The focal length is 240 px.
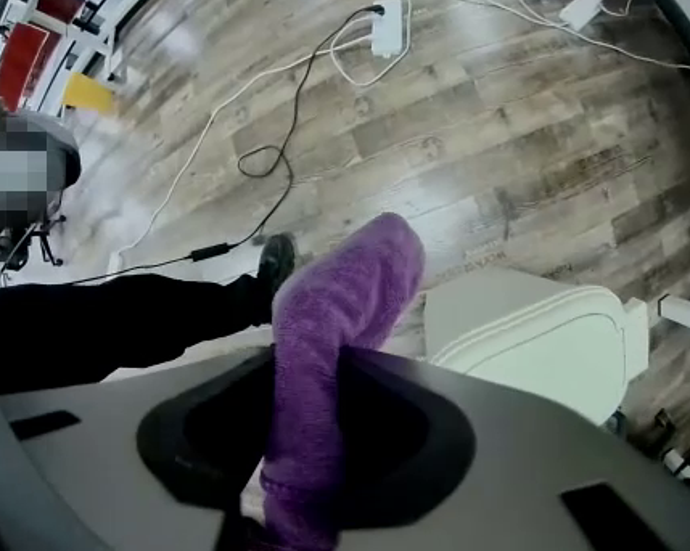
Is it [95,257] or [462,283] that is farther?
[95,257]

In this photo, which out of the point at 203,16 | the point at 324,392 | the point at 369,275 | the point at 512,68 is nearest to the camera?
the point at 324,392

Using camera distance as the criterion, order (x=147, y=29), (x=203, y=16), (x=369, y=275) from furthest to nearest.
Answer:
(x=147, y=29)
(x=203, y=16)
(x=369, y=275)

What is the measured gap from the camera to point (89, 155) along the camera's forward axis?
977 mm

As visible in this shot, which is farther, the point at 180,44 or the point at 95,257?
the point at 95,257

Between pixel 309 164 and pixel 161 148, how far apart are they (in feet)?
2.481

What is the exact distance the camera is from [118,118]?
854mm

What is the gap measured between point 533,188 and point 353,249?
0.682m

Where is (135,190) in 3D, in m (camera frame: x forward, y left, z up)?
(0.873, 1.017, 0.381)

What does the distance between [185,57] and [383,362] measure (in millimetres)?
1401

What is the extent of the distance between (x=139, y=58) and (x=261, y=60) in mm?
1039

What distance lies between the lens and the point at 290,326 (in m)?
0.100

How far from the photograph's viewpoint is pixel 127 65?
0.787 metres

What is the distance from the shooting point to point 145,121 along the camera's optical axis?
801 mm

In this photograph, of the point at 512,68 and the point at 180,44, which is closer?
the point at 512,68

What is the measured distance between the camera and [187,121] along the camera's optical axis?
742mm

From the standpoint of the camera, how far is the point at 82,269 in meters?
1.135

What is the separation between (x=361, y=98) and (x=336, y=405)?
0.753m

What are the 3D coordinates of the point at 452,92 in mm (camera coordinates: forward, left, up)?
(536, -318, 486)

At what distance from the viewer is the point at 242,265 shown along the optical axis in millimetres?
781

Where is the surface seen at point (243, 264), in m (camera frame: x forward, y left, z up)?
(0.778, 0.341, 0.031)

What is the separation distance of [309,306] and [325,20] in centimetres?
98.4

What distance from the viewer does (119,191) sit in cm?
91.2
